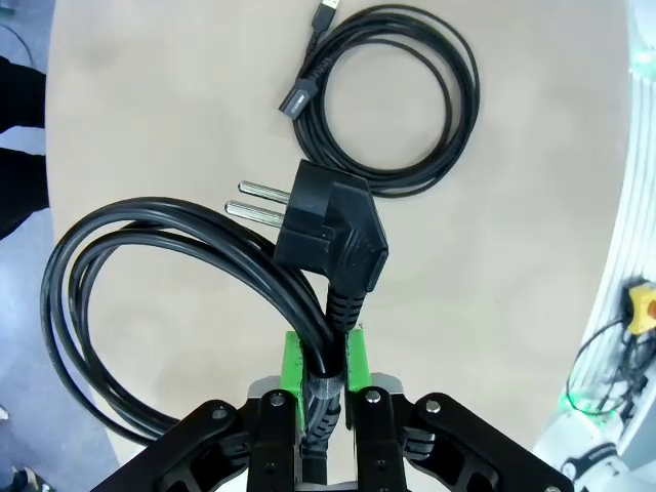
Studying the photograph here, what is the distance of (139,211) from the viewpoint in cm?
11.7

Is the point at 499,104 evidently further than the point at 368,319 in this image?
No

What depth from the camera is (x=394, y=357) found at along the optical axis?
1.181ft

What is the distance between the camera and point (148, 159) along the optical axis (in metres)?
0.29

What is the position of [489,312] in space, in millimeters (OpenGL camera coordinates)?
(165, -60, -349)

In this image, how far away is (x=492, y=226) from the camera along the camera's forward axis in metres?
0.32

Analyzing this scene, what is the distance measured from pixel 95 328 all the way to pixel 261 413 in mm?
339

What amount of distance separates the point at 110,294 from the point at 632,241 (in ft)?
2.55

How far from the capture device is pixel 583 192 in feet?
1.03

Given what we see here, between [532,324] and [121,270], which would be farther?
[532,324]

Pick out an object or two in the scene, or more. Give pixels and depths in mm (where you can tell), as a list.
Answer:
- angled two-pin plug (333,231): 109 mm
- black power cable (155,219)

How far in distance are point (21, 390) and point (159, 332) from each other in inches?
81.45

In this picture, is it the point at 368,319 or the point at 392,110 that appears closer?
the point at 392,110

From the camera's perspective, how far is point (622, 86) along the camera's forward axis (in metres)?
0.28

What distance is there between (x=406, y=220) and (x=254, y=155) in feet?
0.46

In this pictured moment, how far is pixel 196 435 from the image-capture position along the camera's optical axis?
8.6 cm

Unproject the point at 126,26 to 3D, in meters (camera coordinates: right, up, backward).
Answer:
(-0.177, 0.200, -0.251)

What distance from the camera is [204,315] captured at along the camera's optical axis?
0.34 meters
